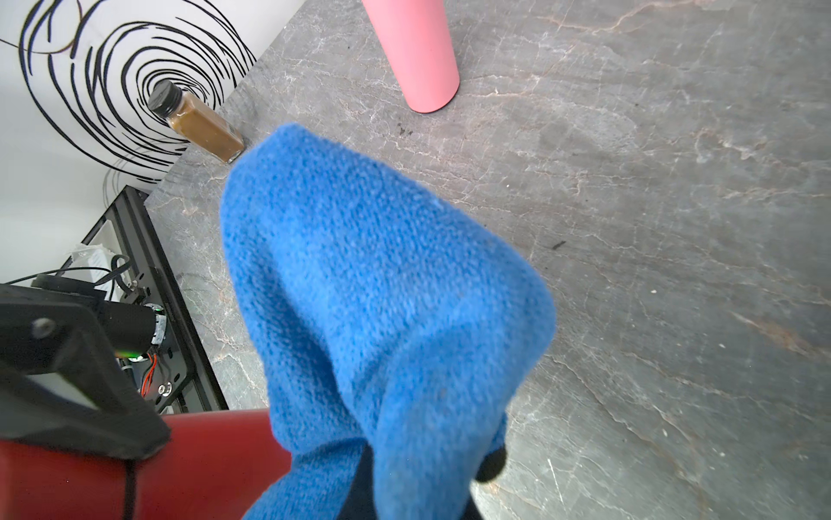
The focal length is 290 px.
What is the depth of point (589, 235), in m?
0.24
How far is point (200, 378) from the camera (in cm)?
35.0
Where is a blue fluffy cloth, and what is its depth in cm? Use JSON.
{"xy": [396, 309], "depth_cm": 6.0}
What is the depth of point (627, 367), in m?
0.21
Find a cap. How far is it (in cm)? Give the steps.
Location: (165, 96)
Edges: (155, 113), (174, 84)
Size in pixels = √((174 - 155)² + (113 - 84)²) = 35 px
Real size ≈ 4.1 cm
Distance from the camera = focal length × real size / size in pixels = 290 × 4.1 / 35 = 34.0 cm
